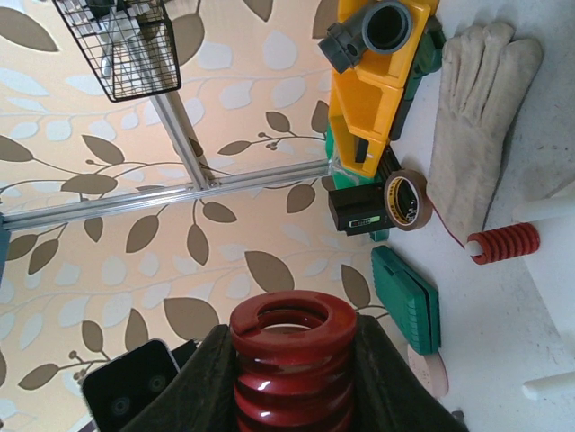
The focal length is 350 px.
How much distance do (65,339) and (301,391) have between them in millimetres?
926

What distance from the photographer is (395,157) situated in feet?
2.08

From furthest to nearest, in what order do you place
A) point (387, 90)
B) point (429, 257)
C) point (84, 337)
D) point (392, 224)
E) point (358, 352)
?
point (84, 337), point (392, 224), point (429, 257), point (387, 90), point (358, 352)

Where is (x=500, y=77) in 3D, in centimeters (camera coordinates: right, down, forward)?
(19.5, -12.3, 31.1)

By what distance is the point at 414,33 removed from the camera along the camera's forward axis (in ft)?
1.39

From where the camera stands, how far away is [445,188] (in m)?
0.45

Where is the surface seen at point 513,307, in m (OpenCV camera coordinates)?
(0.251, 0.102, 0.380)

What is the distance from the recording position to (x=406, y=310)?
0.58 m

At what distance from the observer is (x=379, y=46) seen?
1.387 feet

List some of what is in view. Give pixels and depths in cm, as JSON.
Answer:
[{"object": "small red spring", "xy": [503, 243], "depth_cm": 30.6}, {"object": "work glove", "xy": [477, 108], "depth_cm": 34.2}, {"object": "large red spring", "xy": [293, 346], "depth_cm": 7.2}]

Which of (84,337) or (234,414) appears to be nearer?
(234,414)

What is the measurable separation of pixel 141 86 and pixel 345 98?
34.8cm

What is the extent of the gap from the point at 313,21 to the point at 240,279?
56.7cm

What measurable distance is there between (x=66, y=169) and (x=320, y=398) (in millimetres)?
907

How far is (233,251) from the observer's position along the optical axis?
87.3cm

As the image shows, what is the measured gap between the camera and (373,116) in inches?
24.13

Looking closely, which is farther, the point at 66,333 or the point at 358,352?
the point at 66,333

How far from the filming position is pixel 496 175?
0.35 metres
